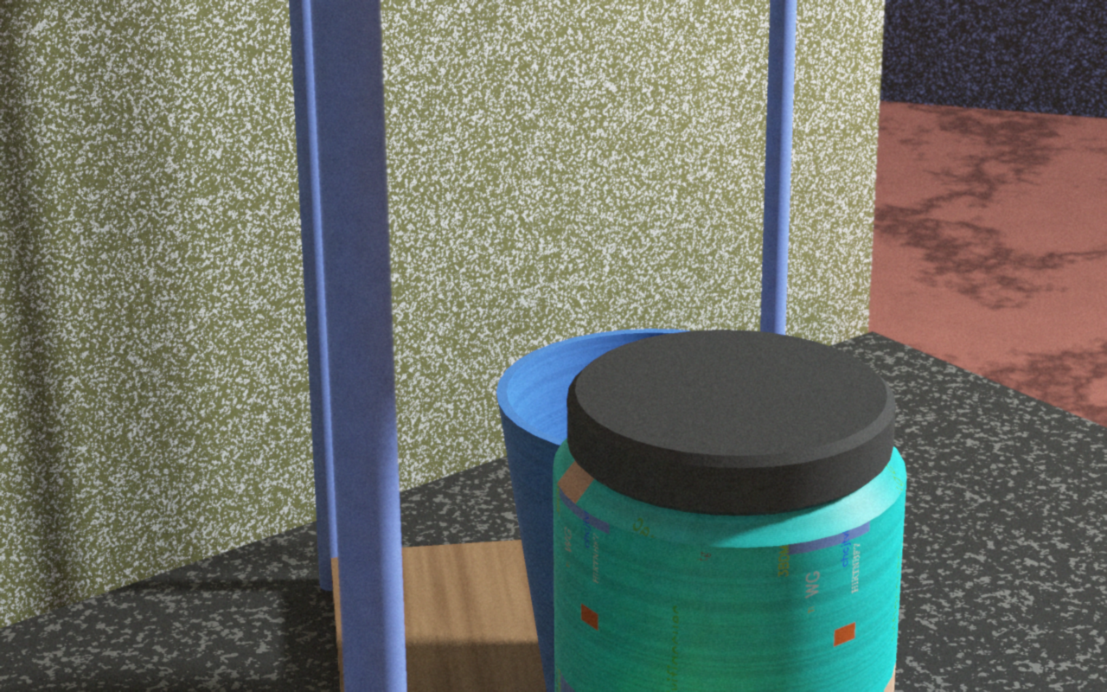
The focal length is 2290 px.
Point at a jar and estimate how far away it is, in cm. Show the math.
Pixel: (727, 519)
Opposite edges: (553, 510), (904, 510)
Size in the image = 904 - 553 = 351 px
True size ≈ 8.2 cm
Distance from the camera = focal length · true size / size in the image = 2290 · 8.2 / 351 = 53.5 cm
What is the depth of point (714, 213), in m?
0.928
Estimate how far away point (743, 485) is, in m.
0.506
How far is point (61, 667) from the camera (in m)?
0.735
